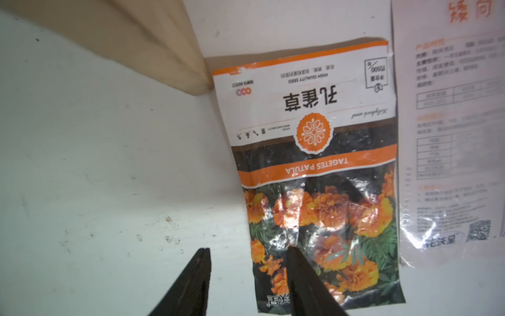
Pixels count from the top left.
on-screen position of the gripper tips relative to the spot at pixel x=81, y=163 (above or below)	Below
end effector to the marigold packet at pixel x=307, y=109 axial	2.0 inches
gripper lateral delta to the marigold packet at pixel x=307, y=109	Right 1.4 inches
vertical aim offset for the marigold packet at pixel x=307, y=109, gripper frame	Up 2.5 inches
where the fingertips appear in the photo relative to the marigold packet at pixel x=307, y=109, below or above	Below
